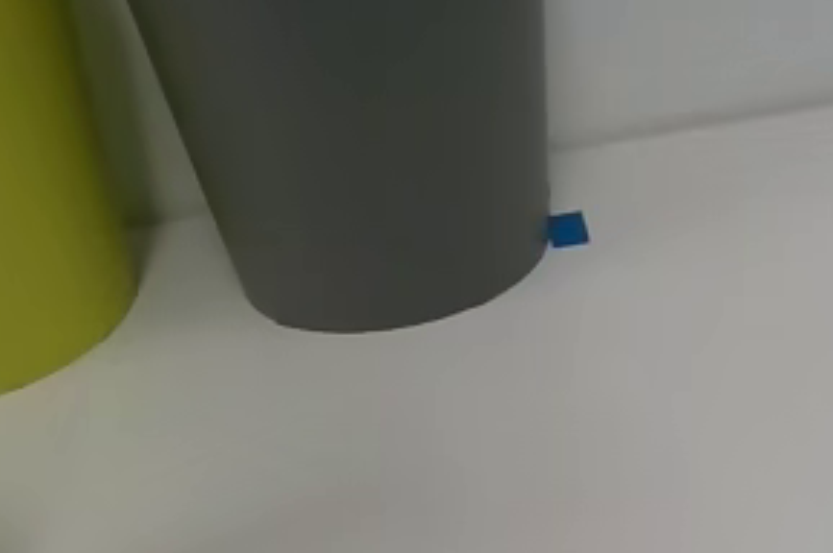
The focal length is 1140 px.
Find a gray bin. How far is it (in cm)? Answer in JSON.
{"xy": [344, 7], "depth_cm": 41.7}
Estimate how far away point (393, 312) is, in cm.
50.7
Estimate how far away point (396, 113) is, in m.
0.45
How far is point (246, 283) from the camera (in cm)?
54.5
